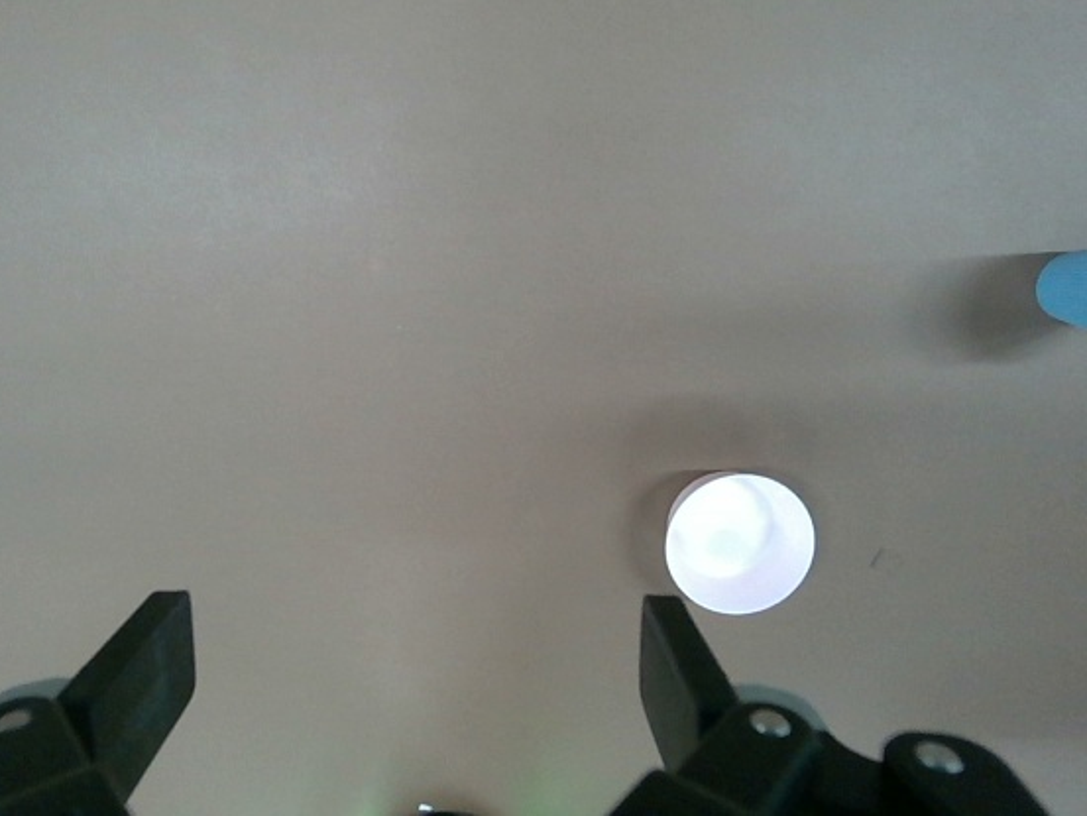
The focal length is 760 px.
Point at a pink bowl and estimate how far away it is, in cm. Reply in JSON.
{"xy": [740, 543], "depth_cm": 65.0}
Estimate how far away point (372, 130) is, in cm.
60.9
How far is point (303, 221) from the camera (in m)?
0.622
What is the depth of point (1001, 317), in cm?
61.3
